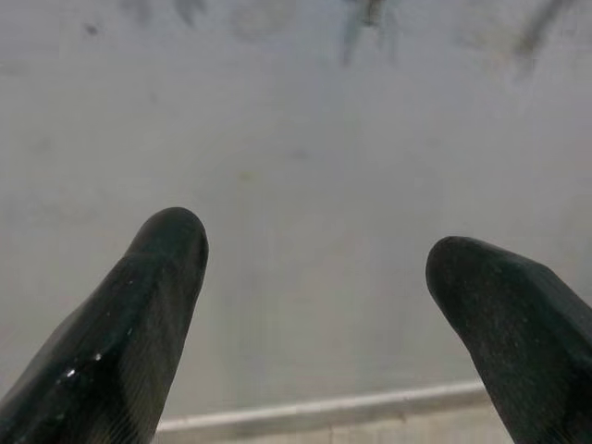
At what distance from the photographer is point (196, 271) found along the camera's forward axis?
0.308 feet

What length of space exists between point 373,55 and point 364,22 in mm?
36

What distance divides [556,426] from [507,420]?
1.4cm

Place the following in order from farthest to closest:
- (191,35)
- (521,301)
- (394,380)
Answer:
(394,380) → (191,35) → (521,301)

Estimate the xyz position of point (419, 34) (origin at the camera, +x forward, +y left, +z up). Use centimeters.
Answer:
(42.0, -13.6, 21.0)

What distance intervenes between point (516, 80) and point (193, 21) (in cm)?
39.0

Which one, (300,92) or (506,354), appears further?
(300,92)

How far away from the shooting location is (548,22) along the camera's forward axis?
43.4cm

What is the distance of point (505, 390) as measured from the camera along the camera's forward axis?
0.075 m

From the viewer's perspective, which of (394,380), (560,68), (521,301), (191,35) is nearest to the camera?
(521,301)

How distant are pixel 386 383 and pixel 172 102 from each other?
2.310 feet

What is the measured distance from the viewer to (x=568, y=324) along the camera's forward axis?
6.1 centimetres

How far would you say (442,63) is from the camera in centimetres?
44.2

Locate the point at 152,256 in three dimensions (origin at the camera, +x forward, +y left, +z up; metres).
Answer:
(0.074, 0.029, -0.007)

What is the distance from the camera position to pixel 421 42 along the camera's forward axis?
42.5 centimetres

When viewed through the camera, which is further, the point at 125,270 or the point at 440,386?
the point at 440,386

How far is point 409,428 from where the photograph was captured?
2.811 feet

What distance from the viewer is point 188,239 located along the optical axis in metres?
0.090

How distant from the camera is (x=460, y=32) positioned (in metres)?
0.426

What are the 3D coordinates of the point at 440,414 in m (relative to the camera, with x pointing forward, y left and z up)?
(0.882, -0.336, -0.458)

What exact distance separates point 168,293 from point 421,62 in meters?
0.449

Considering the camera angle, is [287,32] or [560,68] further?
[560,68]

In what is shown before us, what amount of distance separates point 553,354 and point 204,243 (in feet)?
0.264
